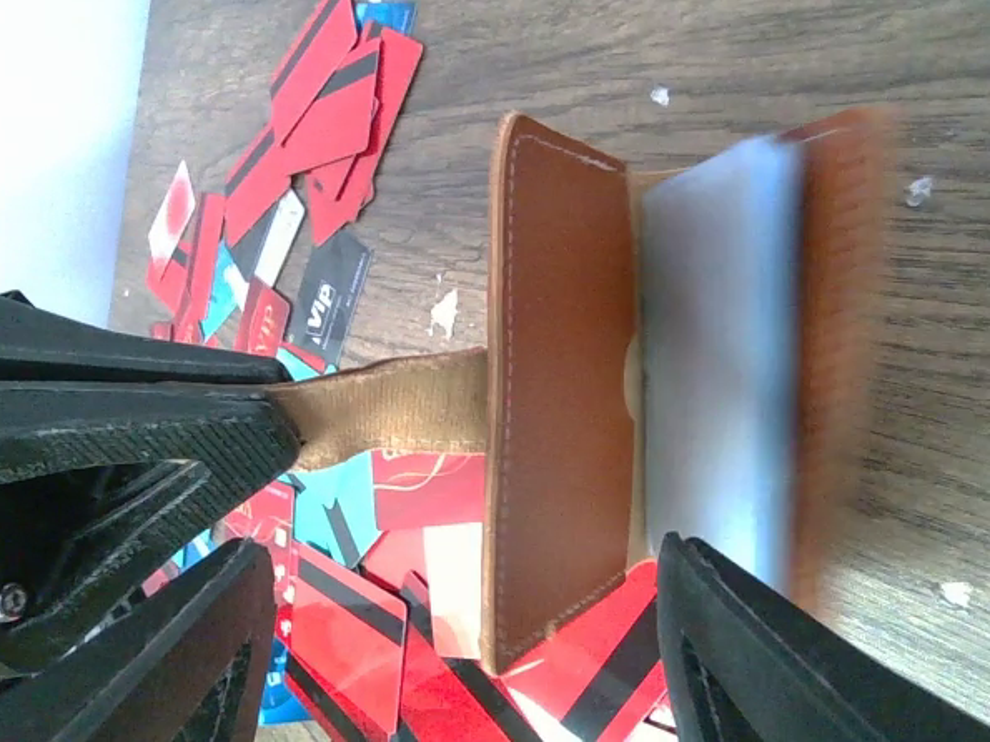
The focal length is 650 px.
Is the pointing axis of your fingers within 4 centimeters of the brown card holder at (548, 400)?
Yes
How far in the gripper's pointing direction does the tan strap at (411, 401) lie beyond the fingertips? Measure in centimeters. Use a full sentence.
The tan strap at (411, 401) lies ahead of the gripper tips, along the gripper axis, by 3.0 centimeters.
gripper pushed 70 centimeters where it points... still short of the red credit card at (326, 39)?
No
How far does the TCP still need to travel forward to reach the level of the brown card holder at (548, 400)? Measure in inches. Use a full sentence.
Only counting the approach direction, the brown card holder at (548, 400) is forward of the fingertip plane by 1.4 inches.
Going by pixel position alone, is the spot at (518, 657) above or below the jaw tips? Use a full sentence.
In the image, the spot at (518, 657) is below the jaw tips.
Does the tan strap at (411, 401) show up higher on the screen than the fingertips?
Yes.
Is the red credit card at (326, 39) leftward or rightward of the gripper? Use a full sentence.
Relative to the gripper, the red credit card at (326, 39) is on the left.
